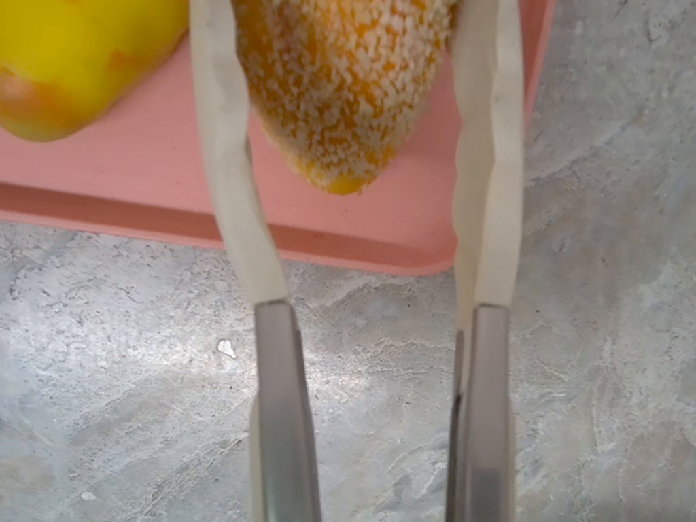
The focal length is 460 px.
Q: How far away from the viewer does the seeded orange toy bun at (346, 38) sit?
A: Depth: 11.5 centimeters.
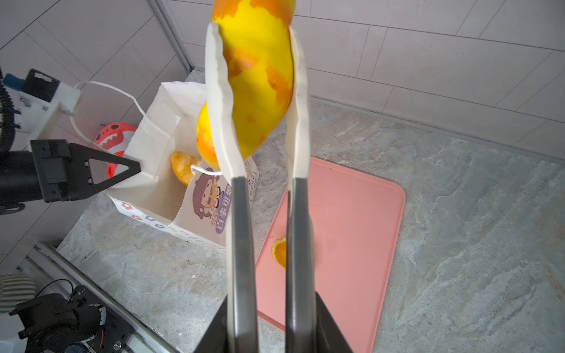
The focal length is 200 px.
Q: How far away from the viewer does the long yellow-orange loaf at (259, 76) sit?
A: Depth: 10.0 centimeters.
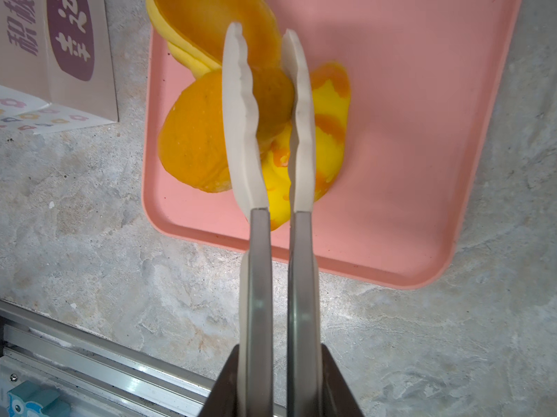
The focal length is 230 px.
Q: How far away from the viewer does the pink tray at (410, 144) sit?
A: Depth: 18.3 centimeters.
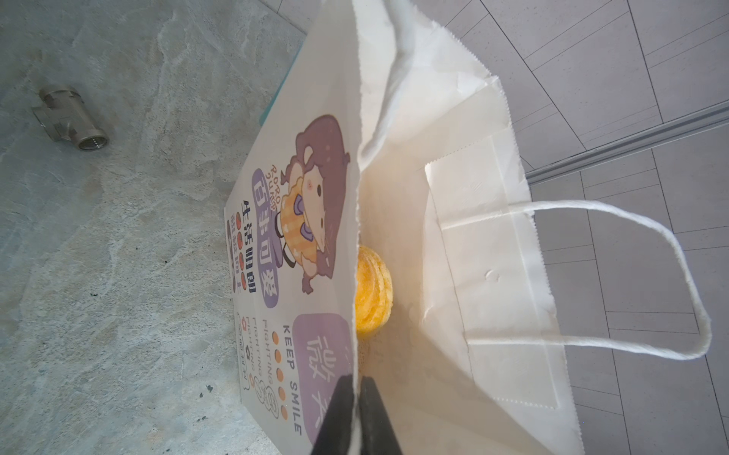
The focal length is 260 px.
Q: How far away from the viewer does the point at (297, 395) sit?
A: Depth: 14.2 centimeters.
